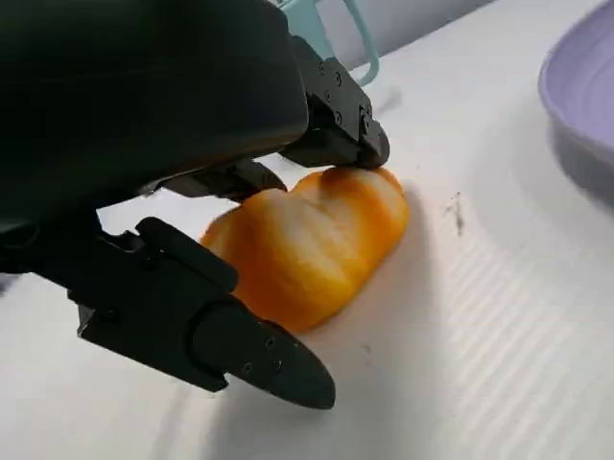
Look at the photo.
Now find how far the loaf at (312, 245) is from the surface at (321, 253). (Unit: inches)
0.2 in
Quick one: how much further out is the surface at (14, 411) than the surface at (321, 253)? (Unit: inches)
4.0 in
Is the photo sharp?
No, it looks rather soft and a bit blurry.
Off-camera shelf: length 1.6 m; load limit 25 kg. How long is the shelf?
The shelf is 1.6 m long.
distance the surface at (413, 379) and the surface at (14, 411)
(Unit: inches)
10.5 in
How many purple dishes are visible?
Just one
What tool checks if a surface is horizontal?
A spirit level
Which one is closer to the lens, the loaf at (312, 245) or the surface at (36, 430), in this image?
the loaf at (312, 245)
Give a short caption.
A black robotic hand reaches around a bread-like item on a white table.
